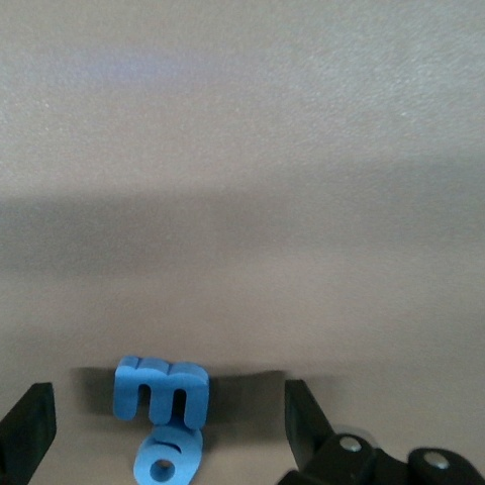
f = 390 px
Q: camera image wise should i go up or down to be aiming at the round blue letter located at (170, 457)
A: Down
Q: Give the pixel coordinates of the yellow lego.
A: Yellow lego not found
